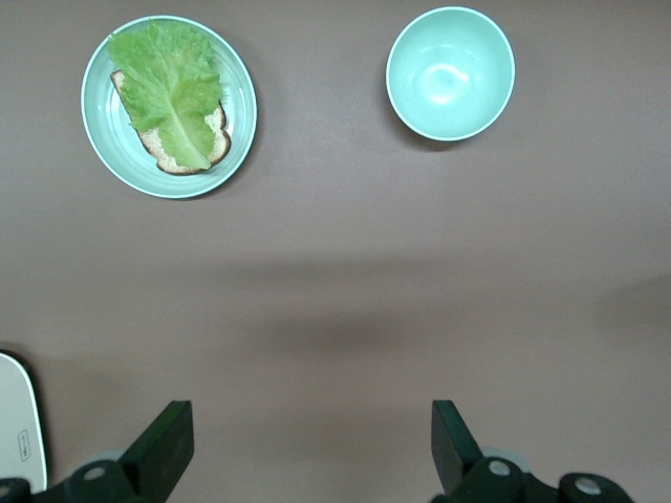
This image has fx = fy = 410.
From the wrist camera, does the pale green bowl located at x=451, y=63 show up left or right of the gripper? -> right
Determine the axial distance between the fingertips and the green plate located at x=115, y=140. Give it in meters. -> 0.328m
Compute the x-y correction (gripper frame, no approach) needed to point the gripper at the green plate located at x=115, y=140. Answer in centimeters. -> left by 25.4cm, up by 17.0cm
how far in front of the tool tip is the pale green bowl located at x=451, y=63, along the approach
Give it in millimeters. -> 318mm
